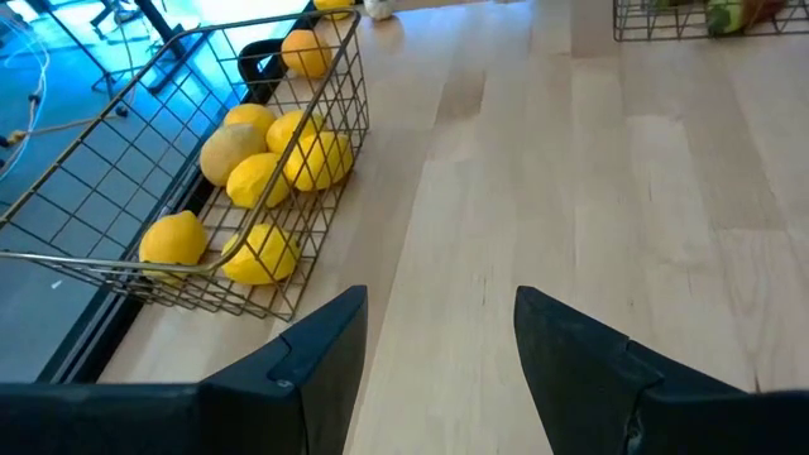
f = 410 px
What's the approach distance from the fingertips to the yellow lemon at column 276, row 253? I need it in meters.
0.216 meters
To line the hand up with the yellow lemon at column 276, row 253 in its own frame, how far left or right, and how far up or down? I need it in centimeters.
Left 12.0 centimeters; down 7.8 centimeters
